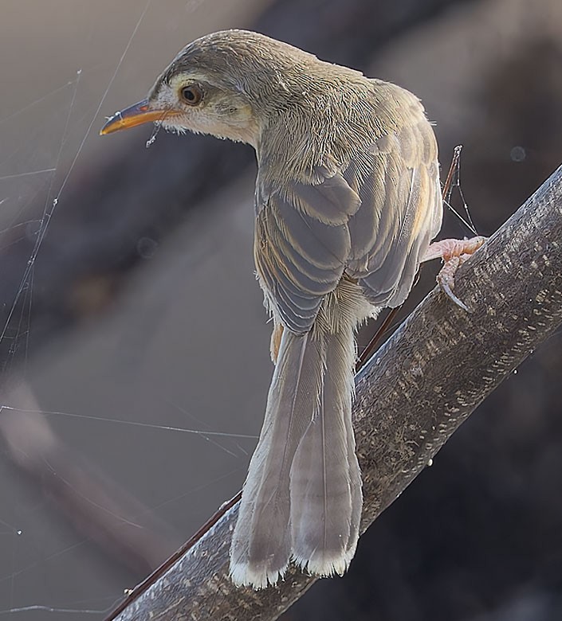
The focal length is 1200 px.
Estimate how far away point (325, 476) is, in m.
0.22
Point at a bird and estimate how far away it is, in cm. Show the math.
Pixel: (312, 264)
Opposite edges: (300, 49), (320, 575)
Span in pixels = sqrt((320 - 300)^2 + (575 - 49)^2) = 526 px
Physical span ≈ 10.8 cm
Depth = focal length * physical span / span in pixels = 1200 * 10.8 / 526 = 24.6 cm
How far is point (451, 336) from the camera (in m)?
0.23
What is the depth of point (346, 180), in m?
0.25
